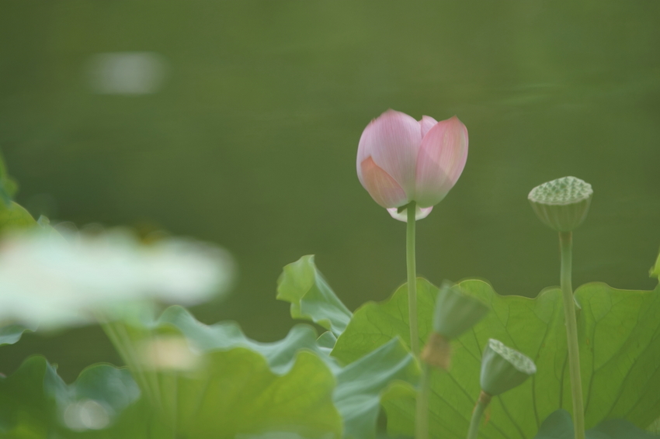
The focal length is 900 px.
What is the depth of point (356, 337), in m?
1.14
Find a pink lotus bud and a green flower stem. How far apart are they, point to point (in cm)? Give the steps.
Pink lotus bud: at (411, 160), depth ≈ 104.0 cm
Green flower stem: at (411, 280), depth ≈ 102.0 cm
Offset in the image plane ≈ 13.7 cm
Depth offset = 104.0 - 102.0 = 2.0 cm
Total distance = sqrt(offset in the image plane^2 + depth offset^2) = sqrt(13.7^2 + 2.0^2) = 13.8 cm
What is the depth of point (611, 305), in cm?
113.5
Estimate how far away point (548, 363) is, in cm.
114.8
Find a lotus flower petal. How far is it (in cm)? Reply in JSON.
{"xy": [440, 160], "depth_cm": 102.7}
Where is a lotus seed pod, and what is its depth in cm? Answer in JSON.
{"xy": [561, 202], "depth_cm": 87.3}
